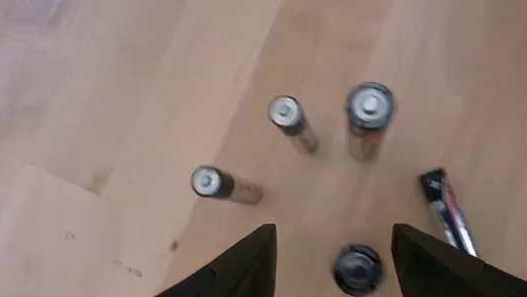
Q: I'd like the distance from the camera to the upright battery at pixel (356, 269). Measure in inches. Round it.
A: 3 in
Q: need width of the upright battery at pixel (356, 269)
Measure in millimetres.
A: 14 mm
